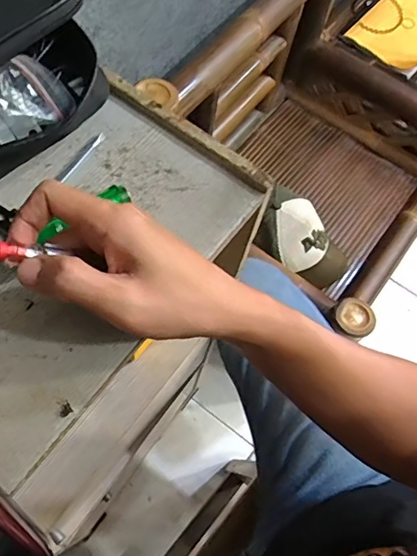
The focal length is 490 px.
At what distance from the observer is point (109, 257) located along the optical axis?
272 mm

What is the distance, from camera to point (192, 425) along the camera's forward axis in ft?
3.91

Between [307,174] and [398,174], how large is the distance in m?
0.20

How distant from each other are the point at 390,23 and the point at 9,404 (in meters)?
1.37

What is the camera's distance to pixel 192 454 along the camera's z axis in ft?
3.85

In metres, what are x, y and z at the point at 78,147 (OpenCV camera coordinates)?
(-0.104, -0.103, 0.383)

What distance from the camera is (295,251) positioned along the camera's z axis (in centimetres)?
94.1

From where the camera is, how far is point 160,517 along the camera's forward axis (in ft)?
3.65

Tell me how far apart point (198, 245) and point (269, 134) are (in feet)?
2.87

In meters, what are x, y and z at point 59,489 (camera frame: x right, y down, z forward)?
(-0.163, 0.230, 0.522)

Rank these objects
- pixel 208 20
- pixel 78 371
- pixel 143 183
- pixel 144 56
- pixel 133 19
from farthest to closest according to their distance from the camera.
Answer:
1. pixel 208 20
2. pixel 144 56
3. pixel 133 19
4. pixel 143 183
5. pixel 78 371

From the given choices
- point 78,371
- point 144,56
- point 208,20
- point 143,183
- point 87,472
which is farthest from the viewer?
point 208,20

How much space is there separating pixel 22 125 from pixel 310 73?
995 mm

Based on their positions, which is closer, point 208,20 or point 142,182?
point 142,182

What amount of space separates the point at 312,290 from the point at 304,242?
11.6 cm

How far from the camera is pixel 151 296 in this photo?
26.7 centimetres

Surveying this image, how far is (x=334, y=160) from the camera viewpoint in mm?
1143

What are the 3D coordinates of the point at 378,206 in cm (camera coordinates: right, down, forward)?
(37.5, -15.9, 111.1)

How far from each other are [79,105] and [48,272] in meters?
0.16

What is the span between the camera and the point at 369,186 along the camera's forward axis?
1129 millimetres

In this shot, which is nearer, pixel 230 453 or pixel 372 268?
pixel 372 268

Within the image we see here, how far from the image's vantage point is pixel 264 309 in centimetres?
31.0

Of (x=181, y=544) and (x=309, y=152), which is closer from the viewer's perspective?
(x=181, y=544)
